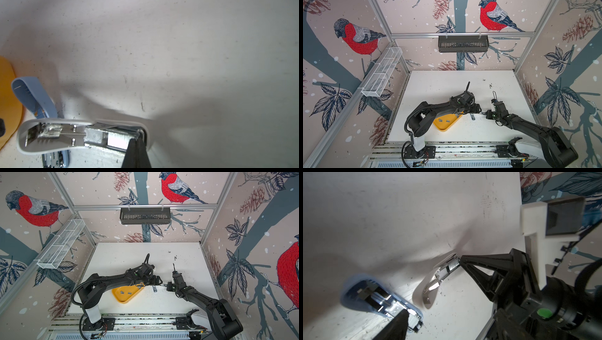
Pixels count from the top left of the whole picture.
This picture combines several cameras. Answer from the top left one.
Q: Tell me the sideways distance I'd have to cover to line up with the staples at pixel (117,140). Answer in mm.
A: 16 mm to the left
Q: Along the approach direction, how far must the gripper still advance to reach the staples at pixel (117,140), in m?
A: 0.008 m
